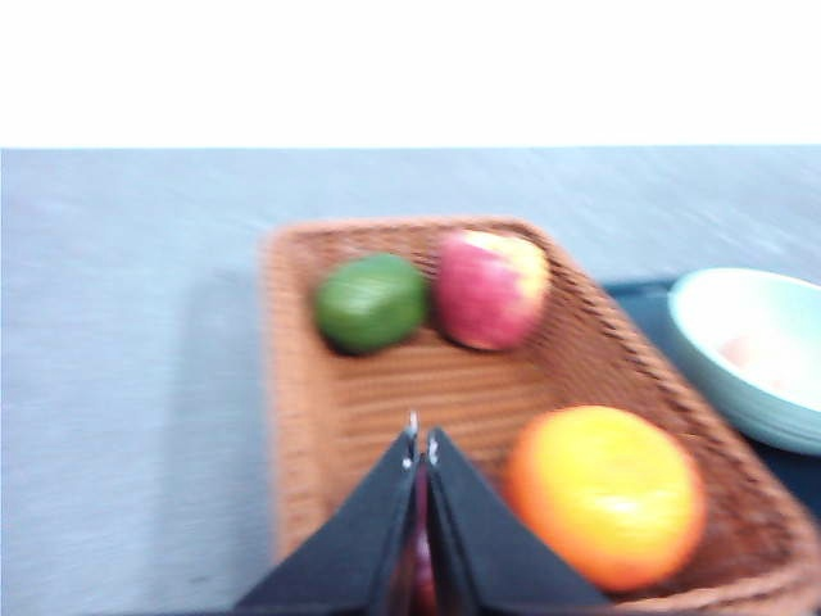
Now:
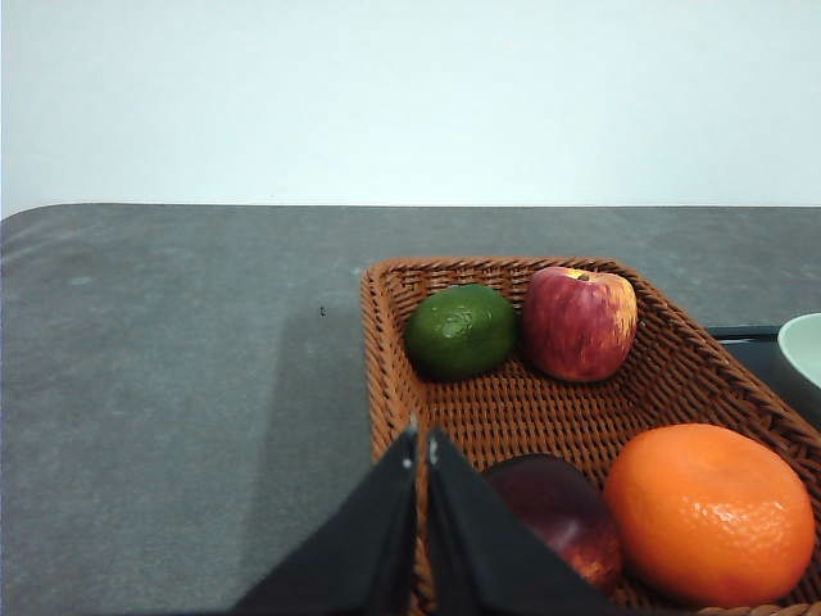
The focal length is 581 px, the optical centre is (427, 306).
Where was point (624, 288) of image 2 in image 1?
[534, 257]
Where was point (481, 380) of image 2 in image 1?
[393, 351]
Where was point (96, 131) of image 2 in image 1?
out of view
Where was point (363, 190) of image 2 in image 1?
[270, 127]
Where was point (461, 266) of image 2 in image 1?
[369, 229]
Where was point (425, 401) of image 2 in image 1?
[336, 378]
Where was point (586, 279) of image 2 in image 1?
[497, 249]
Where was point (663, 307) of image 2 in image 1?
[572, 273]
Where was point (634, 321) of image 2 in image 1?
[543, 289]
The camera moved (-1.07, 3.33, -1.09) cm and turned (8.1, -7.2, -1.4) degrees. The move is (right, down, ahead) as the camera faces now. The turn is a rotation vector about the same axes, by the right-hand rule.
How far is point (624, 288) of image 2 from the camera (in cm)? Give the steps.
Match in image 1: (534, 257)
Lens distortion: small
Corrected for the turn = (534, 257) rotated by (-8.1, 7.2, 1.4) degrees = (612, 343)
Disparity in y = 343 - 288 = 55 px
Pixels from centre = 343 - 306 = 37 px
Depth = (focal length * move down - pixels from centre * move ahead) / disparity = (581 * 3.33 - 37 * (-1.09)) / 55 = (1934.73 - (-40.33)) / 55 = 1975.06 / 55 = 35.9 cm
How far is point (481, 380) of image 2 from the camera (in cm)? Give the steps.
Match in image 1: (393, 351)
Lens distortion: small
Corrected for the turn = (393, 351) rotated by (-8.1, 7.2, 1.4) degrees = (464, 435)
Disparity in y = 435 - 380 = 55 px
Pixels from centre = 435 - 306 = 129 px
Depth = (focal length * move down - pixels from centre * move ahead) / disparity = (581 * 3.33 - 129 * (-1.09)) / 55 = (1934.73 - (-140.61)) / 55 = 2075.34 / 55 = 37.7 cm
